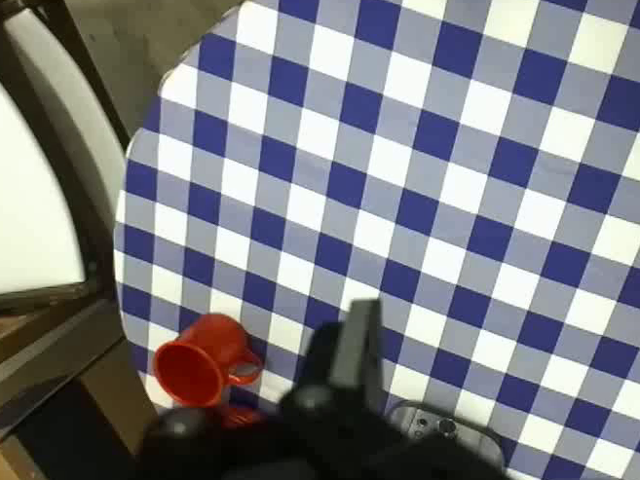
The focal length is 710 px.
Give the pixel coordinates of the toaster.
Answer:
(478, 446)

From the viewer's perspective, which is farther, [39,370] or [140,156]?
[39,370]

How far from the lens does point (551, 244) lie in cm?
69.1

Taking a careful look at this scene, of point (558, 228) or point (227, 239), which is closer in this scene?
point (558, 228)

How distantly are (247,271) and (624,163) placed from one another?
44.8 cm

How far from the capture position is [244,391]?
37.66 inches

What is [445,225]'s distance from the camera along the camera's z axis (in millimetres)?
731

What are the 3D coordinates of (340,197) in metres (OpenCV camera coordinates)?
(0.023, -0.046, 0.770)

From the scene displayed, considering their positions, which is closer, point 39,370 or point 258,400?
point 258,400

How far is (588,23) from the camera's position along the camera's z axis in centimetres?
59.7

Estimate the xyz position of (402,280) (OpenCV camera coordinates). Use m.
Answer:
(0.091, 0.045, 0.782)

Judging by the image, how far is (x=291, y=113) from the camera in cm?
75.1

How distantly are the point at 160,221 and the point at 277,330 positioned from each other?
0.619ft

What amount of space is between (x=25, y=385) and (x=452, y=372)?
96.8 cm

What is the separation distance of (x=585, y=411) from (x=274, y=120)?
0.462 meters

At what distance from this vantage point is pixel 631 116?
24.08 inches

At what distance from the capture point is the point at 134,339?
3.271 feet

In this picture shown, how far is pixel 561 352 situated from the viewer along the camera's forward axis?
73.7 cm
